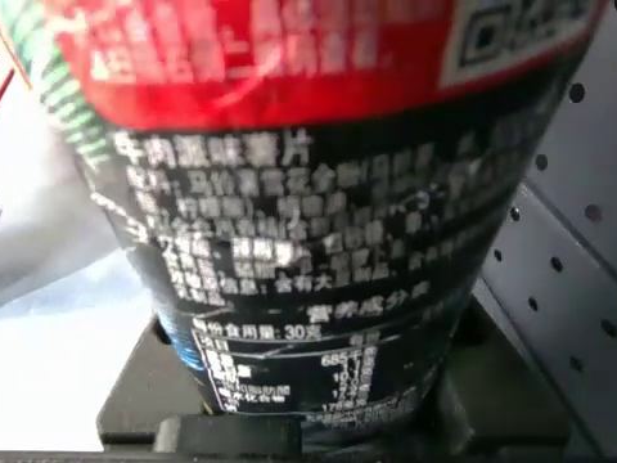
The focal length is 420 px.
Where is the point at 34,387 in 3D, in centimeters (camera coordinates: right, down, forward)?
(-12.3, 7.0, 17.8)

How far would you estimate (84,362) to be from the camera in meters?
0.185

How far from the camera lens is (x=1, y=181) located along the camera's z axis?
0.272 meters

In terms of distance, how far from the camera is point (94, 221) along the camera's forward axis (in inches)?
9.62

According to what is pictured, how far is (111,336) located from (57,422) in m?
0.041

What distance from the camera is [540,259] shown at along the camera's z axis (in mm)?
157

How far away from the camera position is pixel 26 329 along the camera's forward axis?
0.198 metres

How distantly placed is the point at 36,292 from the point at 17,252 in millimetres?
36

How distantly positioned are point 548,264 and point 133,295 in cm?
18.3

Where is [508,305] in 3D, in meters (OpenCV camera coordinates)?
(0.084, 0.031, 0.183)

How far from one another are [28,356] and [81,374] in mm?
31

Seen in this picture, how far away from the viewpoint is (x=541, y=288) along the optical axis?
0.525 ft

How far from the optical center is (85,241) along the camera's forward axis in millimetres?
234

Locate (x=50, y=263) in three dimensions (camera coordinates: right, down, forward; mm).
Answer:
(-144, 18, 224)

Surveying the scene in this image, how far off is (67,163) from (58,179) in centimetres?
1.7

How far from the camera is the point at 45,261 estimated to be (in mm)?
224

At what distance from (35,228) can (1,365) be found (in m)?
0.089

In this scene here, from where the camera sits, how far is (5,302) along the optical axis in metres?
0.208
